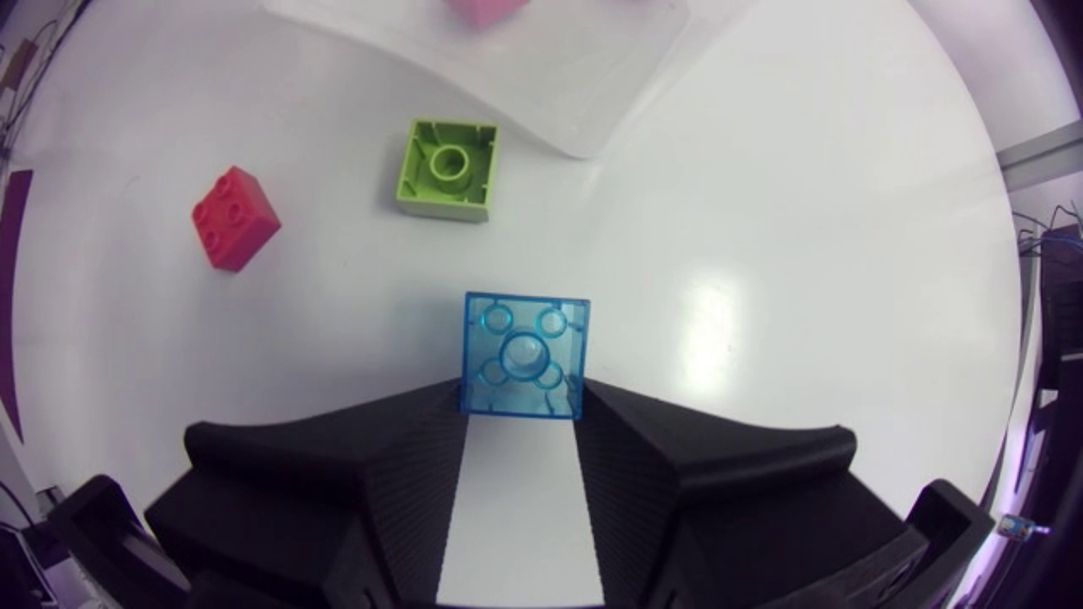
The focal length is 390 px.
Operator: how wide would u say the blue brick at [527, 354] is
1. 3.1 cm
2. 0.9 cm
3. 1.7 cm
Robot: 1. 3.1 cm
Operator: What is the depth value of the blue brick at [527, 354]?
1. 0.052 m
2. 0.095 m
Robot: 2. 0.095 m
